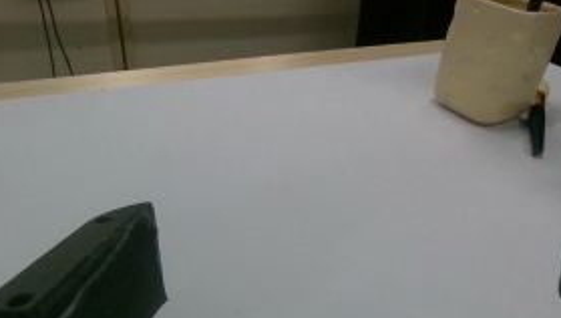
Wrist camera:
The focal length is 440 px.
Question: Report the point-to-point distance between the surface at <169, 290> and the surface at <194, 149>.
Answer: 13.8 centimetres

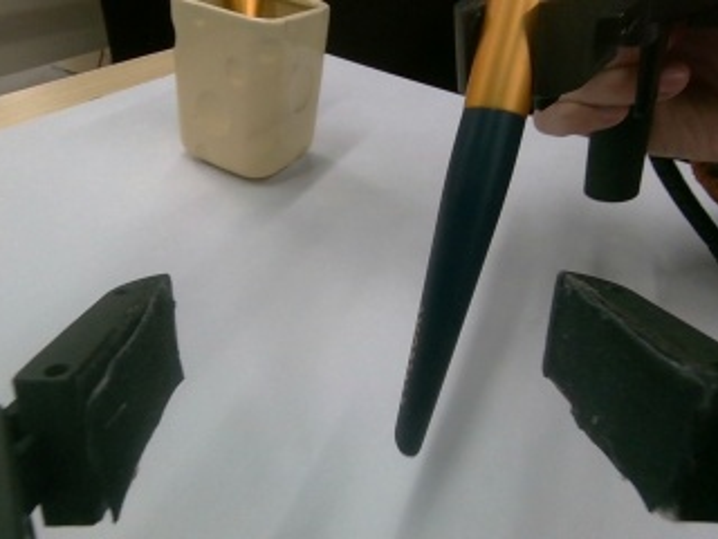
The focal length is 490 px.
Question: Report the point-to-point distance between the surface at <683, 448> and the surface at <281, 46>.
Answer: 27.9 centimetres

